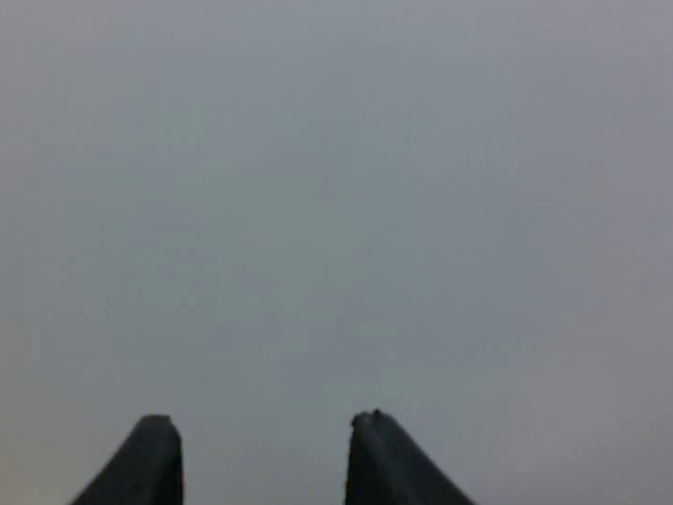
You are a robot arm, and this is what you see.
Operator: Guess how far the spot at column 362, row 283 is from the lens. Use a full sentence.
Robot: The spot at column 362, row 283 has a depth from the camera of 45.4 cm.
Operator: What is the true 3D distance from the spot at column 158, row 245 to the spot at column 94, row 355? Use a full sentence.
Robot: Between the spot at column 158, row 245 and the spot at column 94, row 355, the distance is 7.8 cm.
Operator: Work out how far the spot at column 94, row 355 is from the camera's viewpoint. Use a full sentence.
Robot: Looking through the camera, the spot at column 94, row 355 is about 45.7 cm away.
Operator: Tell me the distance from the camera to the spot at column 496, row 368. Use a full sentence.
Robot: The camera sees the spot at column 496, row 368 at a depth of 48.6 cm.
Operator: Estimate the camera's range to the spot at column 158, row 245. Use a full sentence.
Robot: The spot at column 158, row 245 is at a depth of 43.3 cm.
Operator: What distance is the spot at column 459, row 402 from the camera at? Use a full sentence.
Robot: The estimated depth of the spot at column 459, row 402 from the camera is 49.5 cm.
